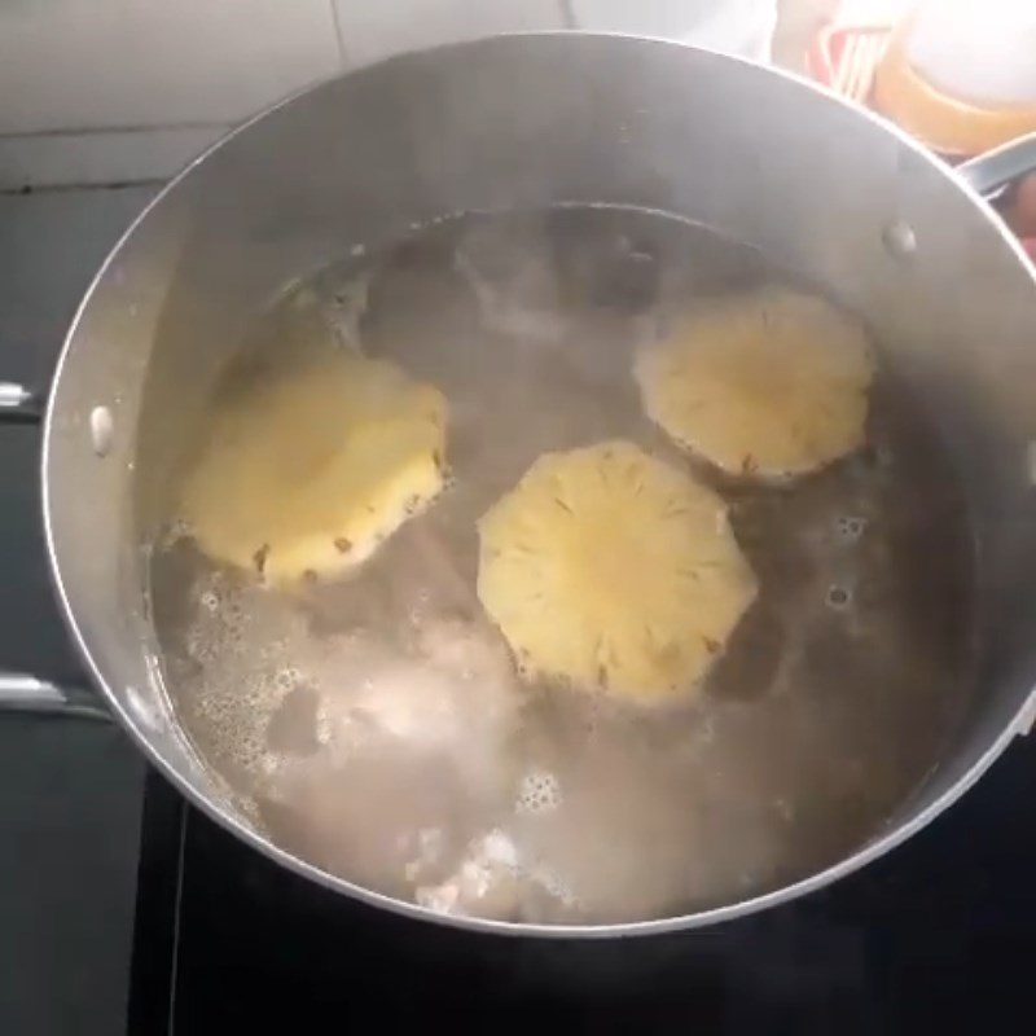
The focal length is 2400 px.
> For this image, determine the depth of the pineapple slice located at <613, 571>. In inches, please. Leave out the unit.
29.3
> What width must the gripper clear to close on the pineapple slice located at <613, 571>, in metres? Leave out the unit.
0.085
